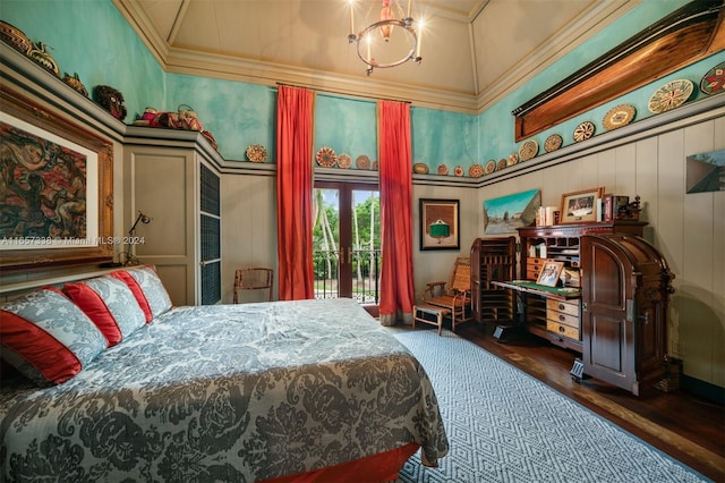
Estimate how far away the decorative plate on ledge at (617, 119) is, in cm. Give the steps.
Opposite edges: (602, 123), (636, 110)
Physical span ~ 38.0 cm
Span in the image = sqrt((636 - 602)**2 + (123 - 110)**2) = 36 px
Focal length ~ 260 px
Depth = focal length * physical span / span in the image = 260 * 38.0 / 36 = 274.4 cm
